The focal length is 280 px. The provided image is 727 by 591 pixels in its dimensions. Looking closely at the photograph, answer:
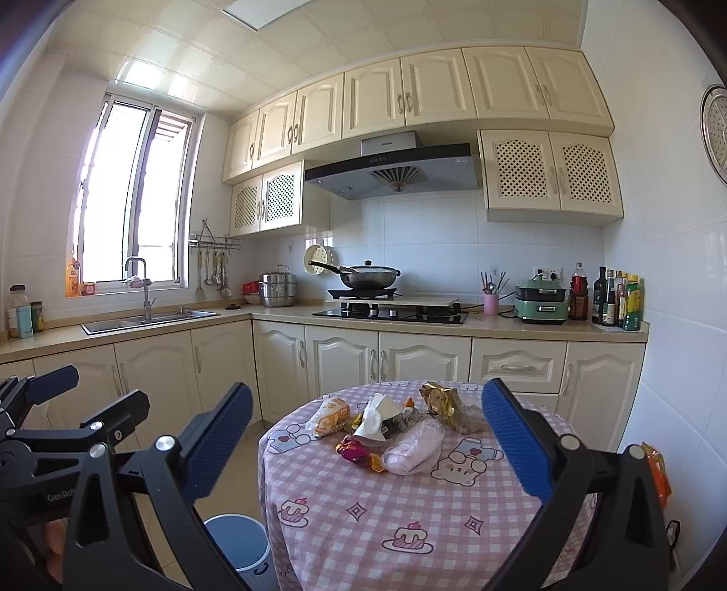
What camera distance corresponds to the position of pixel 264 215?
1.81 meters

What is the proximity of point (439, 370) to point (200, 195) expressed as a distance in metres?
1.95

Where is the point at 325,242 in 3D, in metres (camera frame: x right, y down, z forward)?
(-0.293, -0.450, 1.967)

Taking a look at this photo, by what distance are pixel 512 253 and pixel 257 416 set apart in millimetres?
1839

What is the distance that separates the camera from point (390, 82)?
3.970ft

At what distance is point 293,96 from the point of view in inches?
59.04

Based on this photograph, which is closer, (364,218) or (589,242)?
(589,242)

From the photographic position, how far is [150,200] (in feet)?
4.71

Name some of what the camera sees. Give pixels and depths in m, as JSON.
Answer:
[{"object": "pale pink bag", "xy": [416, 444], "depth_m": 0.364}, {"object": "gold foil wrapper", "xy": [437, 400], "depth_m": 0.487}, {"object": "orange snack bag", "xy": [329, 415], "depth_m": 0.452}]

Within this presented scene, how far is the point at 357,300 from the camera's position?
1414 mm

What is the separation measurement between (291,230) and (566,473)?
6.502ft

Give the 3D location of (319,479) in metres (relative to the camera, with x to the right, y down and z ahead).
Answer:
(-0.067, 0.246, 0.337)

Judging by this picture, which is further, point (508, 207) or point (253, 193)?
point (253, 193)

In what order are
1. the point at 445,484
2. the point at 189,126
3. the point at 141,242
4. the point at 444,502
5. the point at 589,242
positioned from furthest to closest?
1. the point at 189,126
2. the point at 141,242
3. the point at 589,242
4. the point at 445,484
5. the point at 444,502

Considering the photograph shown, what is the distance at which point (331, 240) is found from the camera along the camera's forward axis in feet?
6.38

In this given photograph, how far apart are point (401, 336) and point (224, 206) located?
5.631 feet

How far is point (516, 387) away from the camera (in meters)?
0.98

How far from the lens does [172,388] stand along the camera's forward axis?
106.1 cm
